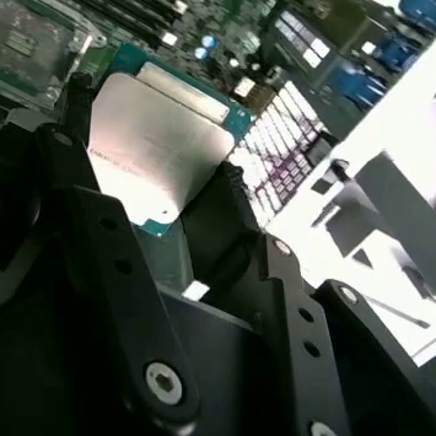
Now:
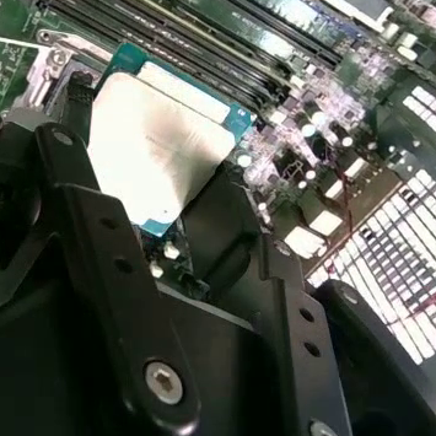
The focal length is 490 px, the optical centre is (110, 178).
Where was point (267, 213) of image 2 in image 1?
hidden
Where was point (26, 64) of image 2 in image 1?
out of view
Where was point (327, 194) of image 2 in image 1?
hidden
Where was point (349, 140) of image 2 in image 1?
[235, 61]
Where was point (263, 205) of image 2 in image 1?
hidden
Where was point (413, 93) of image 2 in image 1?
[283, 17]
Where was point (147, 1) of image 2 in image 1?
out of view
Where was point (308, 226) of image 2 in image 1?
hidden
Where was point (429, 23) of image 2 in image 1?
out of view
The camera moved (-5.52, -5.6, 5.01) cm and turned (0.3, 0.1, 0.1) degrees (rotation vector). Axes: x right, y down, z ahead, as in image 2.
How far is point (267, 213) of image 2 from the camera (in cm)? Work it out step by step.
Match in image 1: hidden, so can't triangulate
Estimated depth ≈ 32.5 cm
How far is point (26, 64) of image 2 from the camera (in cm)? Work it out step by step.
Match in image 1: out of view, so can't triangulate
Estimated depth ≈ 27.9 cm
